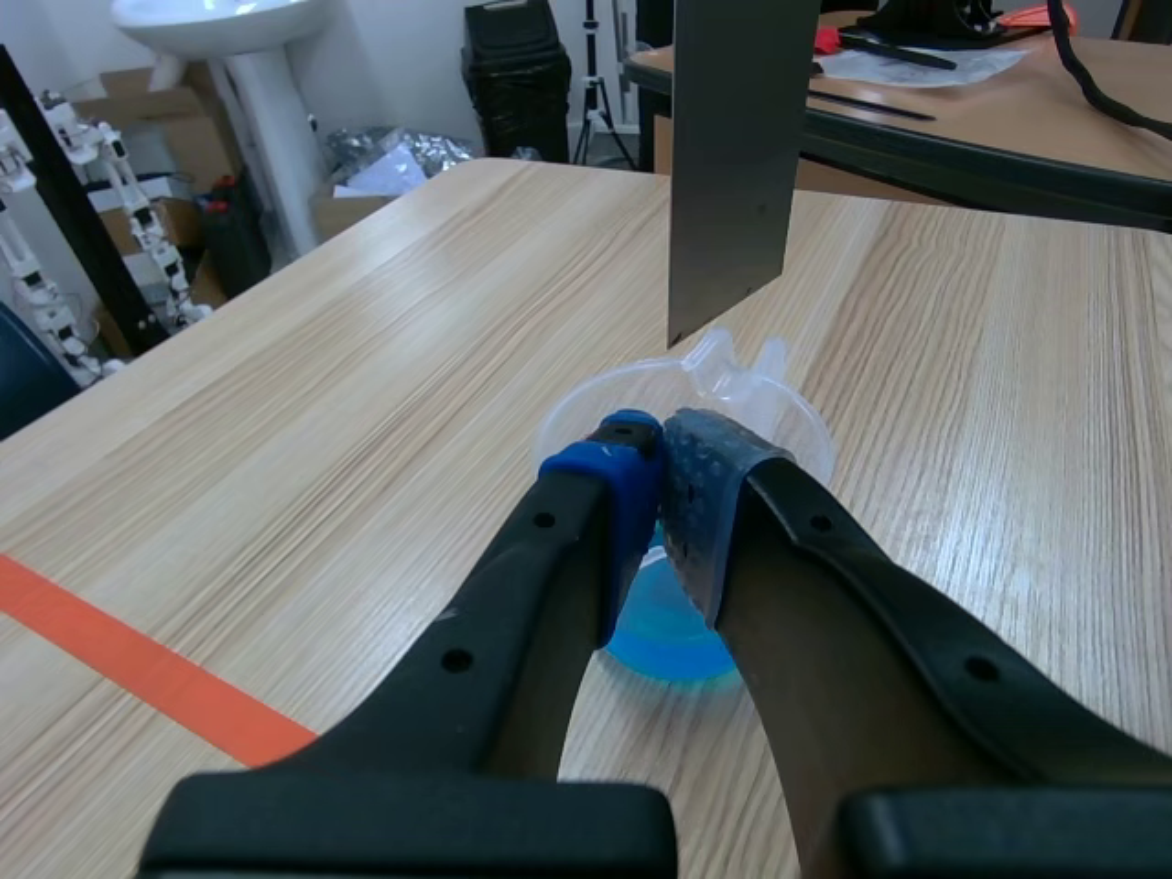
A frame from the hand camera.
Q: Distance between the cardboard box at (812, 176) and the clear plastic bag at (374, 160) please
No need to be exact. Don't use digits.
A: One hundred ninety centimetres.
